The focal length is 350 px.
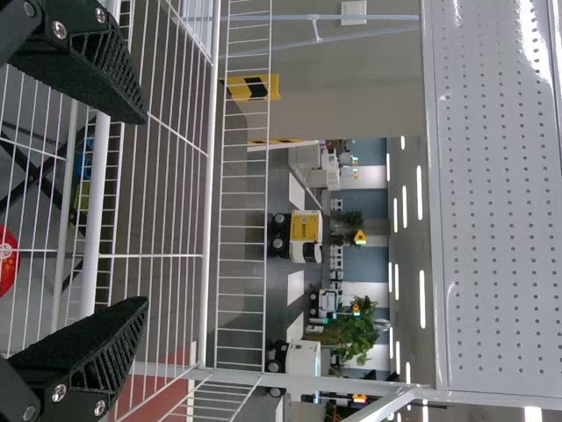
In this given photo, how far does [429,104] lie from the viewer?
1.701ft

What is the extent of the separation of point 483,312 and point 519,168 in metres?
0.210

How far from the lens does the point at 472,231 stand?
0.486 m

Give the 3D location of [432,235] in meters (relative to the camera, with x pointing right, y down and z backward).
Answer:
(0.211, 0.038, -0.493)

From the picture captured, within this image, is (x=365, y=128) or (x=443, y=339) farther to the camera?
(x=365, y=128)

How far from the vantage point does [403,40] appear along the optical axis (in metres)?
1.572

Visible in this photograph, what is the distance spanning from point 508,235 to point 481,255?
0.047 m

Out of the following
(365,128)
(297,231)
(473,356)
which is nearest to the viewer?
(473,356)

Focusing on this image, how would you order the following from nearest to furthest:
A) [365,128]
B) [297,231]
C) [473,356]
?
1. [473,356]
2. [365,128]
3. [297,231]

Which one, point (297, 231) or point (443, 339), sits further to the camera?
point (297, 231)

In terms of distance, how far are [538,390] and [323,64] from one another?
1518 mm

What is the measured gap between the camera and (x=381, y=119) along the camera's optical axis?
79.40 inches

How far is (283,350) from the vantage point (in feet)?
14.887

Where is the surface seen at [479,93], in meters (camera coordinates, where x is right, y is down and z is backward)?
(0.288, -0.172, -0.510)

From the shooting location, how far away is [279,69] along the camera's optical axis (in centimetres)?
168.7

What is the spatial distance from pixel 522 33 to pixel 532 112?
0.400 feet

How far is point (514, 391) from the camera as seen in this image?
45.1 centimetres

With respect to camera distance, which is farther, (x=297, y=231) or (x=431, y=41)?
(x=297, y=231)

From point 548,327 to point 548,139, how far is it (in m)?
0.260

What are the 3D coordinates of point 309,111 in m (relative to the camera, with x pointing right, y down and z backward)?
(0.136, -0.544, -1.923)

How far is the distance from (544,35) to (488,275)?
36.3cm

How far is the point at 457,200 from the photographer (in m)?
0.495

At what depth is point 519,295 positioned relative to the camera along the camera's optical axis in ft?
1.529
